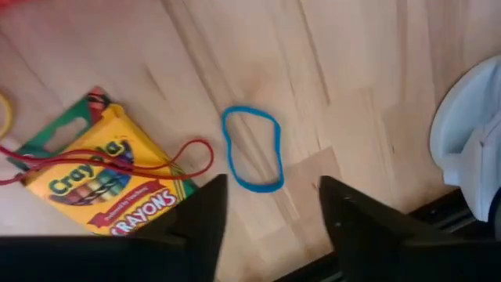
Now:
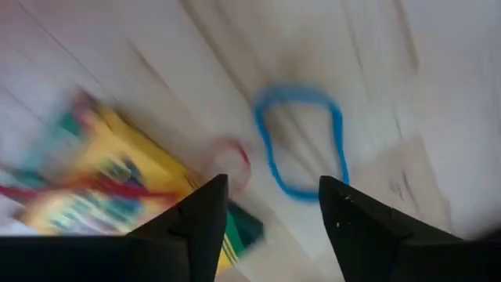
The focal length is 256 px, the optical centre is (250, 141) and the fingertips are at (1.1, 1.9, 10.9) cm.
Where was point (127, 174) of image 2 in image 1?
[122, 152]
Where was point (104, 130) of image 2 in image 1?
[112, 118]
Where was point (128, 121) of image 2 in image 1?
[129, 114]
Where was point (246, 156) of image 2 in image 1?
[212, 151]
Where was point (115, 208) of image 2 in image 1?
[105, 179]
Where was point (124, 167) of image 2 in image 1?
[121, 147]
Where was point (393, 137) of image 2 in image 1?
[314, 149]
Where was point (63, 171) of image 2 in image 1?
[68, 146]
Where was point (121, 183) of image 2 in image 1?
[116, 159]
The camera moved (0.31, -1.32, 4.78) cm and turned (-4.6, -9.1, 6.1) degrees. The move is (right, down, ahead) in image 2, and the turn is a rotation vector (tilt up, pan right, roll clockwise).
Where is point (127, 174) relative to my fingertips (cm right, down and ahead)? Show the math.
Match in image 1: (122, 152)
Lens distortion: small
Corrected for the turn = (122, 152) rotated by (4.6, 9.1, -6.1) degrees = (170, 142)
Shift in x = 170 - 127 = 43 px
Pixels from centre = 170 - 250 = -80 px
Depth = (focal length * move right - pixels from centre * move ahead) / shift = (256 * 0.31 - (-80) * 4.78) / 43 = (79.36 - (-382.4)) / 43 = 461.76 / 43 = 10.7 cm
Right of the camera = (x - centre x) * depth / focal length = (127 - 250) * 10.7 / 256 = -5.1 cm
Down from the camera = (y - centre y) * depth / focal length = (174 - 141) * 10.7 / 256 = 1.4 cm
Offset = (right, down, depth) - fingertips = (-5.1, 1.4, 10.7) - (1.1, 1.9, 10.9) = (-6.2, -0.5, -0.2) cm
Between the fingers? no
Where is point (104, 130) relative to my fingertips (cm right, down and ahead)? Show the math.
Match in image 1: (112, 118)
Lens distortion: small
Corrected for the turn = (112, 118) rotated by (4.6, 9.1, -6.1) degrees = (157, 111)
Shift in x = 157 - 104 = 53 px
Pixels from centre = 157 - 250 = -93 px
Depth = (focal length * move right - pixels from centre * move ahead) / shift = (256 * 0.31 - (-93) * 4.78) / 53 = (79.36 - (-444.54)) / 53 = 523.9 / 53 = 9.9 cm
Right of the camera = (x - centre x) * depth / focal length = (104 - 250) * 9.9 / 256 = -5.6 cm
Down from the camera = (y - centre y) * depth / focal length = (130 - 141) * 9.9 / 256 = -0.4 cm
Offset = (right, down, depth) - fingertips = (-5.6, -0.4, 9.9) - (1.1, 1.9, 10.9) = (-6.7, -2.3, -1.0) cm
Between the fingers? no
